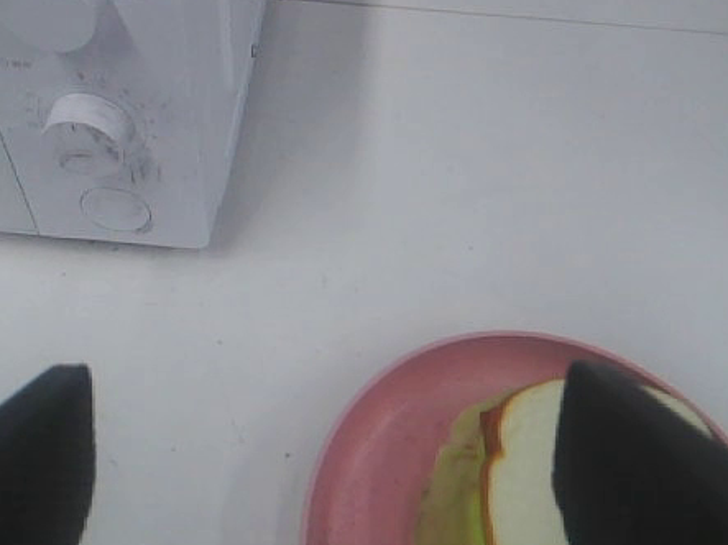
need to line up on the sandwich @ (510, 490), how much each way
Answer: Right 3.0 inches, then down 6.0 inches.
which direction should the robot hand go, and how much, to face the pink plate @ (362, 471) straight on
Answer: Right 0.8 inches, then down 7.1 inches.
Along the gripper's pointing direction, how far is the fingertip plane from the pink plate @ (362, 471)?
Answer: Around 8.5 inches.
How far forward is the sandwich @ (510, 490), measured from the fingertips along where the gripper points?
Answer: Around 6.6 inches.
